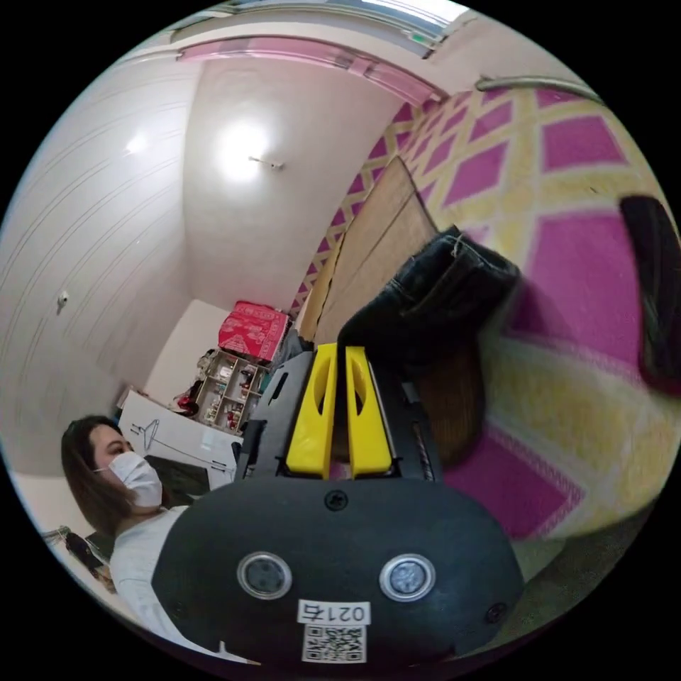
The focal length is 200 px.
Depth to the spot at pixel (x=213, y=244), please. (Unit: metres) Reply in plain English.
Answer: The spot at pixel (x=213, y=244) appears at a camera distance of 2.568 metres.
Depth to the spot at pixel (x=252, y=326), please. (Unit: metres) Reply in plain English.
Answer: The spot at pixel (x=252, y=326) appears at a camera distance of 3.527 metres.
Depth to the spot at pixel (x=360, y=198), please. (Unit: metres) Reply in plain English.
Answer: The spot at pixel (x=360, y=198) appears at a camera distance of 1.797 metres.
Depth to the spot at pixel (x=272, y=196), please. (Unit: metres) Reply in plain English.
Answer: The spot at pixel (x=272, y=196) appears at a camera distance of 1.898 metres.
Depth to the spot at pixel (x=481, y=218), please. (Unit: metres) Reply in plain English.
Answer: The spot at pixel (x=481, y=218) appears at a camera distance of 0.284 metres.
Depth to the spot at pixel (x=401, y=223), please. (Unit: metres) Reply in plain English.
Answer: The spot at pixel (x=401, y=223) appears at a camera distance of 0.633 metres.
